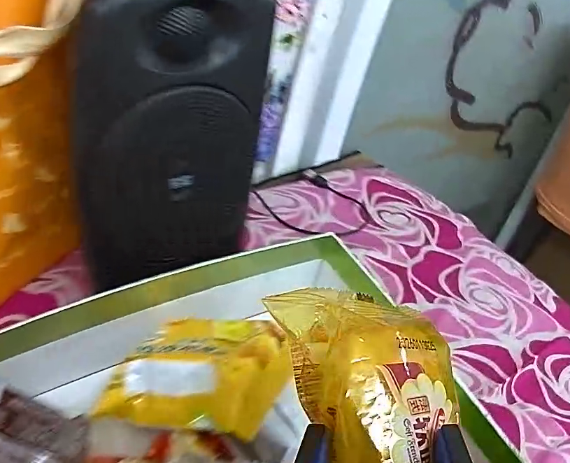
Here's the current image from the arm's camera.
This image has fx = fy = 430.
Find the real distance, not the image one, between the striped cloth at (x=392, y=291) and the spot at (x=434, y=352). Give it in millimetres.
not visible
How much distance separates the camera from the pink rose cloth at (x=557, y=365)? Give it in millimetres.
331
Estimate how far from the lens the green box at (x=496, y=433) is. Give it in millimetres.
199
